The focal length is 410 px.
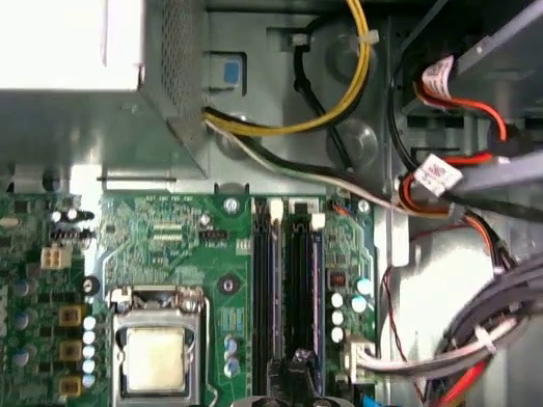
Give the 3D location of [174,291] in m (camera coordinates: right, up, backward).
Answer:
(-0.052, -0.047, -0.218)

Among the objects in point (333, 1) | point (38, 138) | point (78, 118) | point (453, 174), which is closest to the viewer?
point (78, 118)

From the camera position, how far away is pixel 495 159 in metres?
0.161

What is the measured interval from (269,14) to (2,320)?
0.227m

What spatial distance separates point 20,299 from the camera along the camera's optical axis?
214 millimetres

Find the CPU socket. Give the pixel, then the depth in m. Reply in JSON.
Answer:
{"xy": [153, 355], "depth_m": 0.211}

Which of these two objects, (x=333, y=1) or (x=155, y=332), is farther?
(x=333, y=1)

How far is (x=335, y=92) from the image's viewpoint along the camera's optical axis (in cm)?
24.5

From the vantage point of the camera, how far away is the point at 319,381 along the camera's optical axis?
0.210 m

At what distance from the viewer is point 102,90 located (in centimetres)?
8.5

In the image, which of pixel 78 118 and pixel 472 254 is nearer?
pixel 78 118

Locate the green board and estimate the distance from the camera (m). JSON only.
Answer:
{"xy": [162, 242], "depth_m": 0.222}

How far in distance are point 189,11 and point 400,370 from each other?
0.573ft

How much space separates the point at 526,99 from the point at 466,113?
0.110 feet

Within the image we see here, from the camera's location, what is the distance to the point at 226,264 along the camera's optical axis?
22.3 cm

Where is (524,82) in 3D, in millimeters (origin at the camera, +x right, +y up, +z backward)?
(114, 54, -187)

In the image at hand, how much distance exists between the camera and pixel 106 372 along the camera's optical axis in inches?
8.38

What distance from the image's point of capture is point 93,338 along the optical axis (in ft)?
0.688

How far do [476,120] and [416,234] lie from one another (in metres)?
0.075
